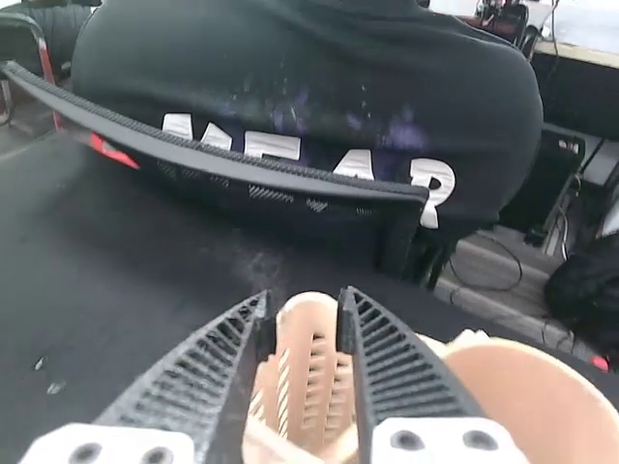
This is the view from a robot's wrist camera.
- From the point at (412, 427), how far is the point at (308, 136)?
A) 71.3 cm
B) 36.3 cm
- B) 36.3 cm
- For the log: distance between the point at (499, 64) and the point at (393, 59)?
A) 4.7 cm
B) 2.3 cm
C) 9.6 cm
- C) 9.6 cm
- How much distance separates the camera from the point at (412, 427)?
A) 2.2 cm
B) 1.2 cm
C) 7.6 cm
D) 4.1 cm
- C) 7.6 cm
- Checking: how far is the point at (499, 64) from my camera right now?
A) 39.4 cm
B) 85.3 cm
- A) 39.4 cm
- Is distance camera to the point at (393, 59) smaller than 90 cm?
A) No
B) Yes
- B) Yes
